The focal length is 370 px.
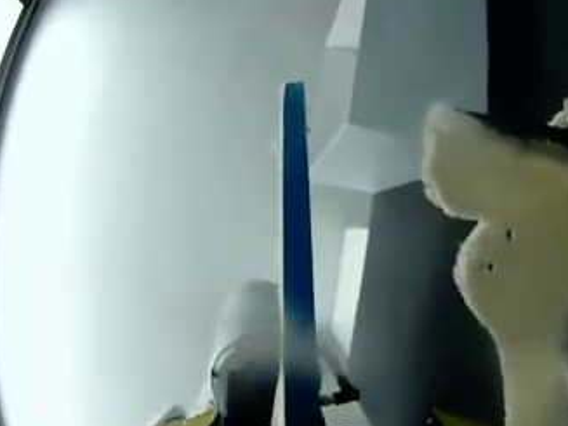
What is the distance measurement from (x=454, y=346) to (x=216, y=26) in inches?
64.38

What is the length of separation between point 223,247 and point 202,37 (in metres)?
0.956

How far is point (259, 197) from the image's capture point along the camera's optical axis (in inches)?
59.16

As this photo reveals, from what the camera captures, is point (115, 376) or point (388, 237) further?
point (115, 376)

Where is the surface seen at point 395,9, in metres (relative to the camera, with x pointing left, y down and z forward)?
(-0.104, -0.215, 0.326)

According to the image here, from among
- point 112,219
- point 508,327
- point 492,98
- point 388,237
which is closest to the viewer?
point 508,327

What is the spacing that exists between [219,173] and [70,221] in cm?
72.7

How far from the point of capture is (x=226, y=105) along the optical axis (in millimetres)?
1509

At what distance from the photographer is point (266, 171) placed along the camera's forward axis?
1.507 m

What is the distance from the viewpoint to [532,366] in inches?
5.44

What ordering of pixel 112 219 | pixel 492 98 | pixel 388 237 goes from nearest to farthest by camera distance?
pixel 492 98 < pixel 388 237 < pixel 112 219

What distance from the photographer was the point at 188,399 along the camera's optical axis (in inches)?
56.86

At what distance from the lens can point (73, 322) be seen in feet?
4.763

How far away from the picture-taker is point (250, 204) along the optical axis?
1501 mm

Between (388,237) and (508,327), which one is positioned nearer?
(508,327)

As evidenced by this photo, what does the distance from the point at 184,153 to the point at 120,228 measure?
41.6 centimetres

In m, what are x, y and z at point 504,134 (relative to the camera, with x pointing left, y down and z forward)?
(-0.058, -0.024, 0.086)

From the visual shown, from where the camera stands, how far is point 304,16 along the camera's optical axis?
1.523 m

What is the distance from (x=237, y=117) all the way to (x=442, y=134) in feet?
4.736

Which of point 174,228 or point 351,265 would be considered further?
point 174,228

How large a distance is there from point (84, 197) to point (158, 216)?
387 mm

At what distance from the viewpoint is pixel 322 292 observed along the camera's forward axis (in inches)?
59.69

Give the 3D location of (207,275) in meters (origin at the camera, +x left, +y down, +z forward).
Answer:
(0.318, 0.249, 1.482)
